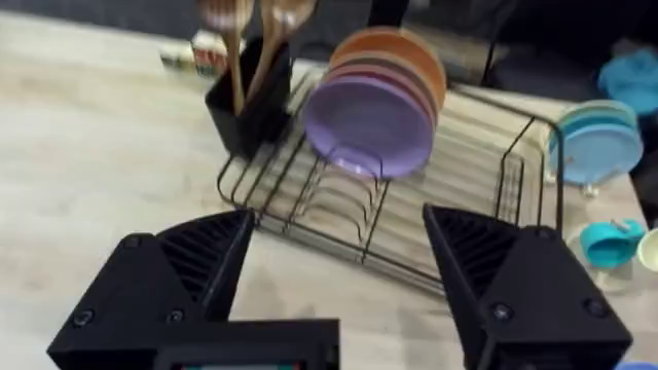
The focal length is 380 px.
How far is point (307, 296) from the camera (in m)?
0.474
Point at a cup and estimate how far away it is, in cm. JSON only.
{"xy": [609, 237], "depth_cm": 50.0}
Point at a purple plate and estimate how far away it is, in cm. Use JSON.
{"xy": [368, 124], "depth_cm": 51.2}
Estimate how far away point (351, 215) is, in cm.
54.3
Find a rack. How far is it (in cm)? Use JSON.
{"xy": [345, 214], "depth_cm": 54.2}
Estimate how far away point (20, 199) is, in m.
0.494
